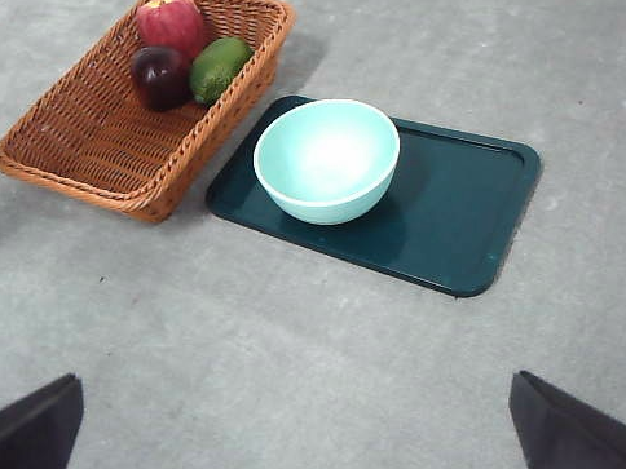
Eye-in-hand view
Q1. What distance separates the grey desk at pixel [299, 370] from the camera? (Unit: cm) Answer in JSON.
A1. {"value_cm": 42.7}

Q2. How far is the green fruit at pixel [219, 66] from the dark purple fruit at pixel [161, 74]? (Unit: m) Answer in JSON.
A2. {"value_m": 0.058}

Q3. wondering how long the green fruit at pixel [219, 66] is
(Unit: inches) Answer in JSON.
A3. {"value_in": 3.0}

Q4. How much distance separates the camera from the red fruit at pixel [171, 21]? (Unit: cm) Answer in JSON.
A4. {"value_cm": 59.6}

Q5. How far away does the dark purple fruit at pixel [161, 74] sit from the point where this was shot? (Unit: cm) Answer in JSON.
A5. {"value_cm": 56.7}

